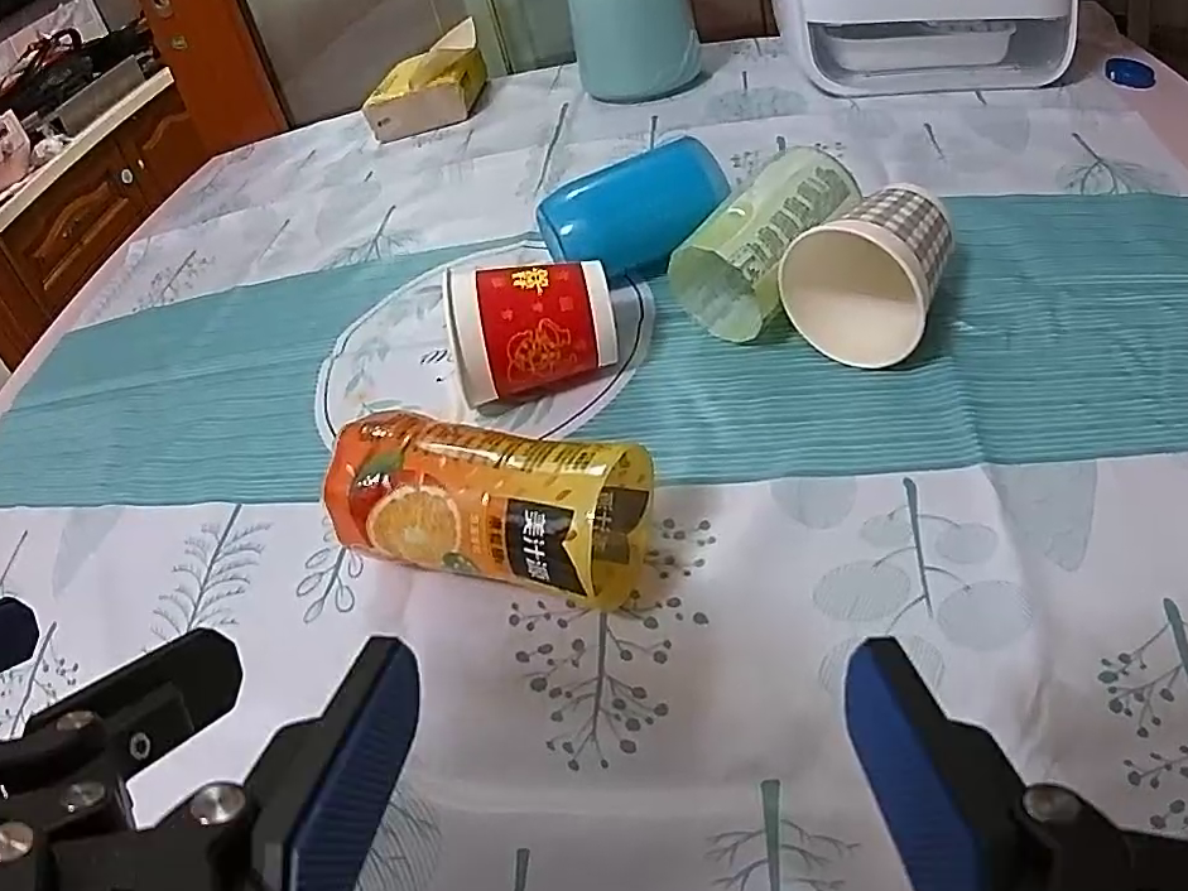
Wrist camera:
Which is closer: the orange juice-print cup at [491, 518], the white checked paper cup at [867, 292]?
the orange juice-print cup
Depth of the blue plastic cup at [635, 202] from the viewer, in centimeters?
around 40.9 centimeters
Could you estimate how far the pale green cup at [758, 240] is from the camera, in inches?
around 13.8 inches
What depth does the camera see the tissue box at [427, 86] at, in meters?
around 0.664 meters
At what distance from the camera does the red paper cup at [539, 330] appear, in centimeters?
around 35.1 centimeters
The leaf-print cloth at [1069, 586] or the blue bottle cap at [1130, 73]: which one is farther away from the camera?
the blue bottle cap
